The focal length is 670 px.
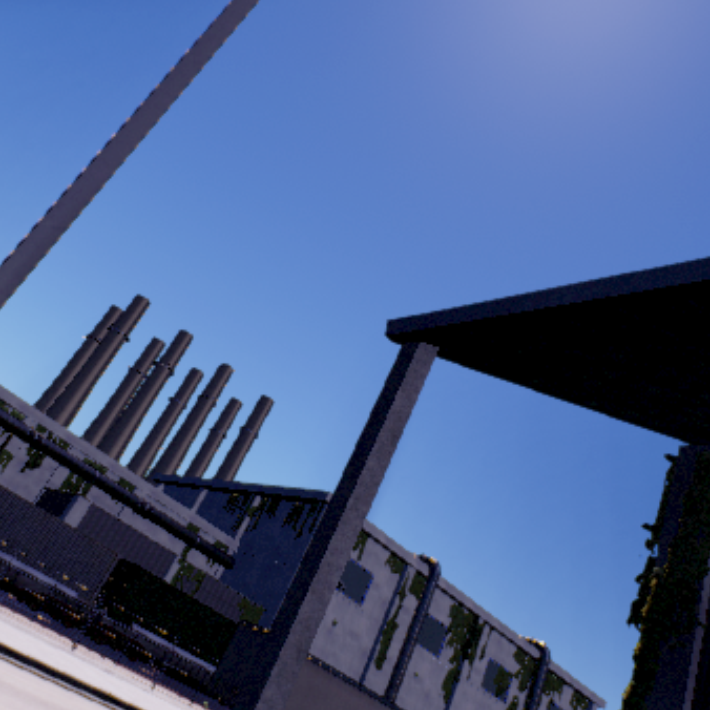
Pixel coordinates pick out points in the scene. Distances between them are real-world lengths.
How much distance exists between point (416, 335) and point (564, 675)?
233 feet

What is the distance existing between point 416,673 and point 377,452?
56304 mm

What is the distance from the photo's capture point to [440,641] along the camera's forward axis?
58.9m

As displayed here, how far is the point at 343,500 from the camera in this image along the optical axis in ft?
19.6

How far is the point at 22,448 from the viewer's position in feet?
155

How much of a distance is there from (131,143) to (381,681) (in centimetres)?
5615

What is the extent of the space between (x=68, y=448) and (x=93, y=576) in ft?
62.2

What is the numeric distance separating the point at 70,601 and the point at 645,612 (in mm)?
29772

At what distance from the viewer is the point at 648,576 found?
996 cm

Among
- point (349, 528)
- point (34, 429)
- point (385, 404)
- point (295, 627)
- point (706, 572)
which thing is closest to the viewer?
point (295, 627)

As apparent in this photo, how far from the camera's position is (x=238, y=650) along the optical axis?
87.2 feet

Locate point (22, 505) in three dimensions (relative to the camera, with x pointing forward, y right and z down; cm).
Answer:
(3121, -1573, 700)

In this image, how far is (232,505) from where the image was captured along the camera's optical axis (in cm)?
6212

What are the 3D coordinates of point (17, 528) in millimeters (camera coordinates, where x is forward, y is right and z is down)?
(30977, -15784, 8011)

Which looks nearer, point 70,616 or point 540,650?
point 70,616

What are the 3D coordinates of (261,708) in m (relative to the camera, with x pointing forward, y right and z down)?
(5.20, -0.73, 2.66)

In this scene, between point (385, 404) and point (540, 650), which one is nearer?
point (385, 404)

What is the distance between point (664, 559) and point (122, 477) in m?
47.4

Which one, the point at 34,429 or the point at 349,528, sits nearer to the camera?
the point at 349,528

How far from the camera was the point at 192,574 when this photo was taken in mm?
46532

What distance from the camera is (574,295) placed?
534 centimetres

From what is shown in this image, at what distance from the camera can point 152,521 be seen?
52.4 meters

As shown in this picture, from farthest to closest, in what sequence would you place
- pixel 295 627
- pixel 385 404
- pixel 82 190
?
pixel 385 404 → pixel 295 627 → pixel 82 190
